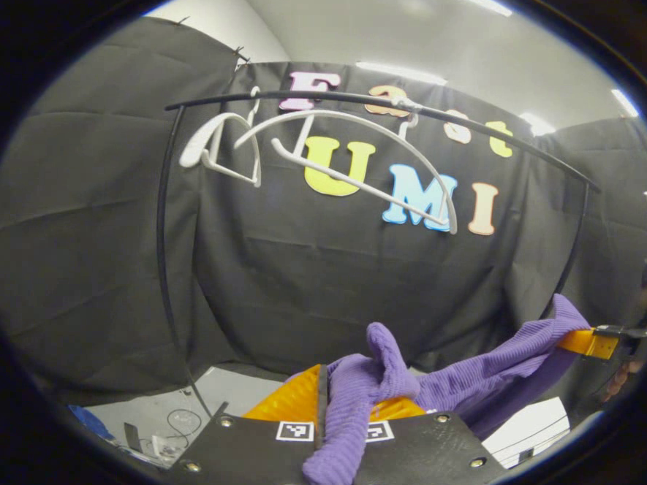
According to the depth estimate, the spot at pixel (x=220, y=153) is 41.4 inches from the camera.
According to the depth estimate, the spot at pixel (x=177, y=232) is 36.4 inches from the camera.
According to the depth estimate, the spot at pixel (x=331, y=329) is 43.9 inches from the camera.
